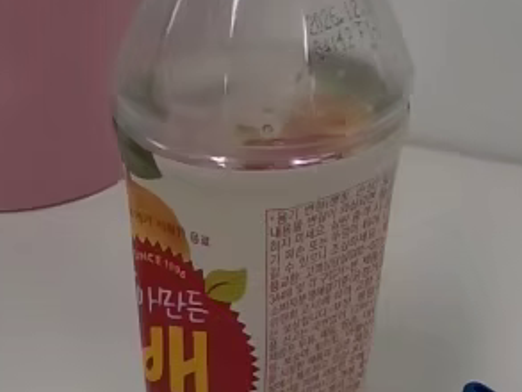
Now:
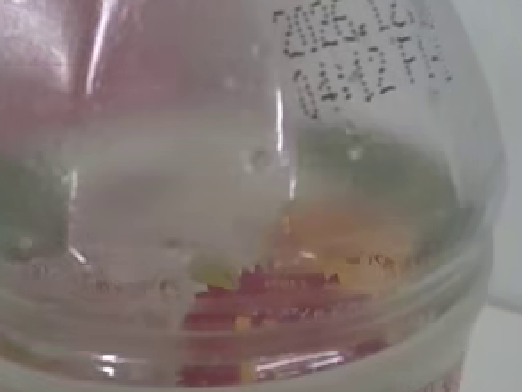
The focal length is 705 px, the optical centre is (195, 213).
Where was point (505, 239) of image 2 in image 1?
[415, 80]
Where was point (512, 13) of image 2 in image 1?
out of view
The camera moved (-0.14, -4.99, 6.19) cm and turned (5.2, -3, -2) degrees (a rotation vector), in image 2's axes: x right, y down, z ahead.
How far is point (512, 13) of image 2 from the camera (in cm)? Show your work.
Same point in image 1: out of view, so can't triangulate
Estimated depth ≈ 30.5 cm
